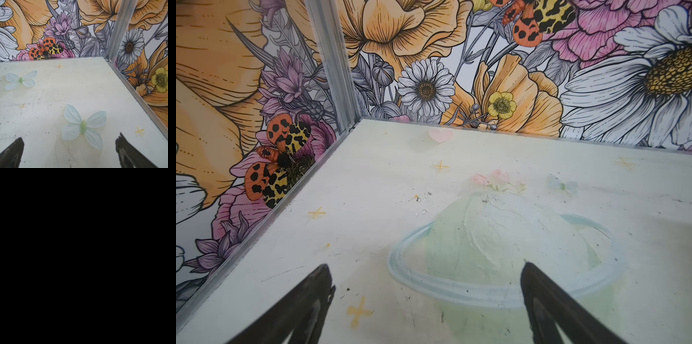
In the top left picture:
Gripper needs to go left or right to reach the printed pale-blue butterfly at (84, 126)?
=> Right.
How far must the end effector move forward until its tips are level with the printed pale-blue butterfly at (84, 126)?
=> 0.090 meters.
